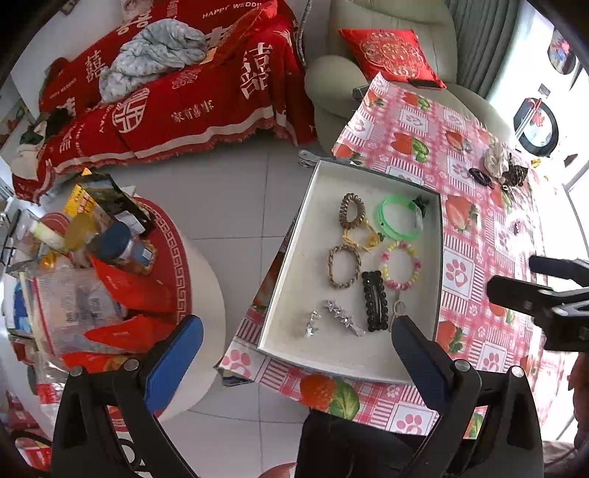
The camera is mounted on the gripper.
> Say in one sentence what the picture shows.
The picture shows a home living room with a tray of bracelets on a pink patterned tablecloth, a cluttered round table, and seating behind them.
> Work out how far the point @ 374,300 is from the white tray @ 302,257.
11.2 centimeters
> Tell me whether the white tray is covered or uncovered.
The white tray is uncovered.
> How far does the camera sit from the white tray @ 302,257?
30.9 centimeters
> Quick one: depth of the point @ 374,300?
27.6 centimeters
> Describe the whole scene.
A living room is seen from above, with a sofa draped in a red patterned cover and a pale green armchair at the back. On the right, a table with a pink strawberry-print cloth holds a white tray of bracelets and other small accessories, while a round table on the left is crowded with jars and packets. Dark gripper jaws reach in from the edges of the view.
